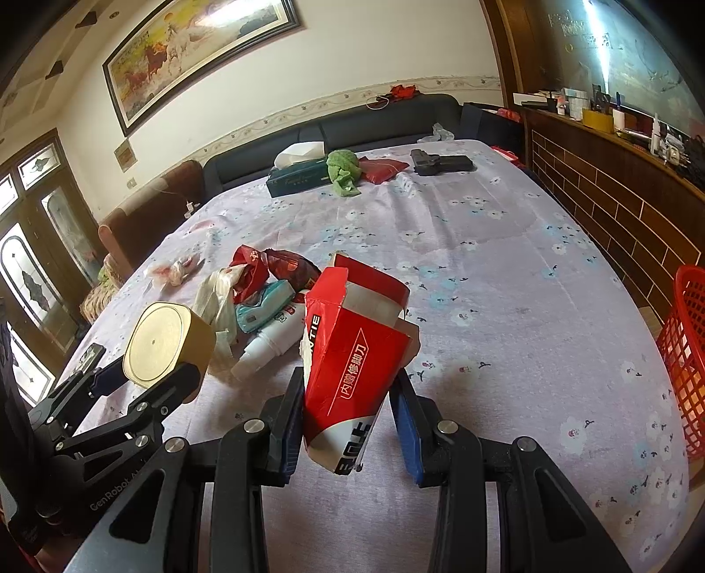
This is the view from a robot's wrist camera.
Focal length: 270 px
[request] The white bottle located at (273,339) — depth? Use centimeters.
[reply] approx. 21.2 cm
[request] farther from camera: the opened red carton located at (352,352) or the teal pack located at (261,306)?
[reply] the teal pack
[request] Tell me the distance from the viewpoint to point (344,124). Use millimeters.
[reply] approx. 1321 mm
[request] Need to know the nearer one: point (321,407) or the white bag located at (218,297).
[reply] point (321,407)
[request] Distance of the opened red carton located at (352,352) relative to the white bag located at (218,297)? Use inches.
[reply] approx. 7.8 in
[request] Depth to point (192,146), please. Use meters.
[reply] approx. 1.669 m
